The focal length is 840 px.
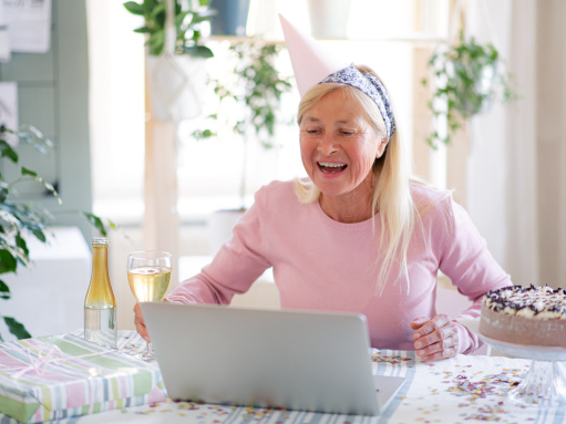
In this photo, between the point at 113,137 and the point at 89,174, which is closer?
the point at 89,174

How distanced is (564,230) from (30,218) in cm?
220

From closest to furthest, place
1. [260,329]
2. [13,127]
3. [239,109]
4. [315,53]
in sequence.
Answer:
1. [260,329]
2. [315,53]
3. [13,127]
4. [239,109]

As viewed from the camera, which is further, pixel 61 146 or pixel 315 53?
pixel 61 146

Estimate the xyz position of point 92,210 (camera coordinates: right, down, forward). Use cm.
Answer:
(-70, 0, 312)

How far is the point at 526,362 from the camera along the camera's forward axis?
1.49 m

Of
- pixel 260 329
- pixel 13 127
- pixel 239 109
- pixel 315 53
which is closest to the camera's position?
pixel 260 329

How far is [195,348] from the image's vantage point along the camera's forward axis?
123 centimetres

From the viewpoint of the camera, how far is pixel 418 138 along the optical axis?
332 centimetres

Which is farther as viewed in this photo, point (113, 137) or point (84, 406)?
point (113, 137)

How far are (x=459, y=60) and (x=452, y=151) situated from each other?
1.25ft

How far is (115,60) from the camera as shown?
12.2 ft

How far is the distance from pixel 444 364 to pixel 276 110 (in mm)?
1868

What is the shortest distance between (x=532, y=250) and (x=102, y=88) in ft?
6.45

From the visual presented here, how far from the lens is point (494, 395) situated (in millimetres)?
1297

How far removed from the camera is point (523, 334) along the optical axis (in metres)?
1.23

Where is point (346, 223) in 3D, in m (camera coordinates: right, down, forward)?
(0.14, 0.03, 1.90)

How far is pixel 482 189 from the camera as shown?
343cm

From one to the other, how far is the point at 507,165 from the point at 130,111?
1663 mm

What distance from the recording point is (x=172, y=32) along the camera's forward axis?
2667 millimetres

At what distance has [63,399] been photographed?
3.88 feet

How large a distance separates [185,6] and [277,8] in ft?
1.36

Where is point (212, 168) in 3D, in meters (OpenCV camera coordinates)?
(-0.33, -0.20, 3.95)
